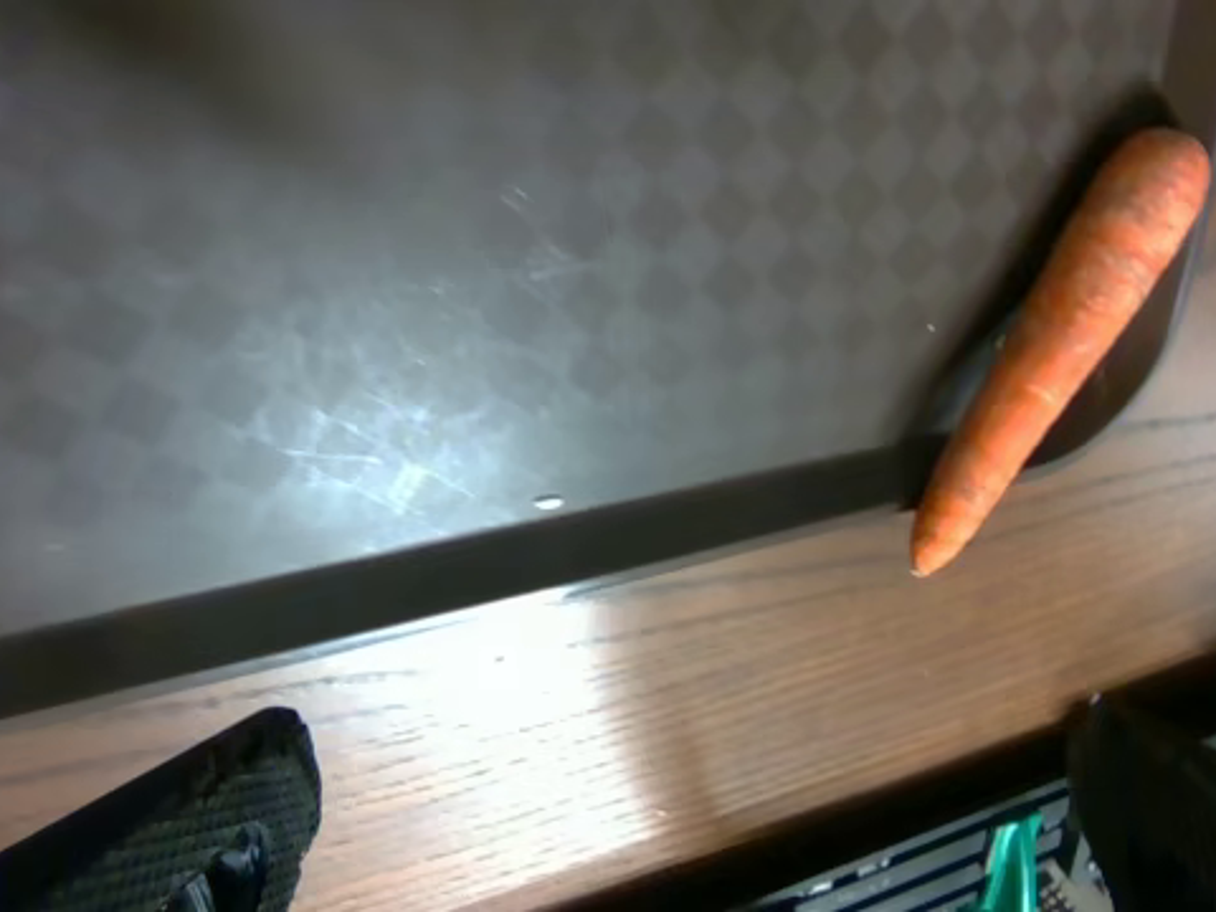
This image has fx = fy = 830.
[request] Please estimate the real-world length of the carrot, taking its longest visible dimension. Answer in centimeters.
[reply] About 13.2 centimeters, I think.
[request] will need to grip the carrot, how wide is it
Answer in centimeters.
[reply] About 2.3 centimeters.
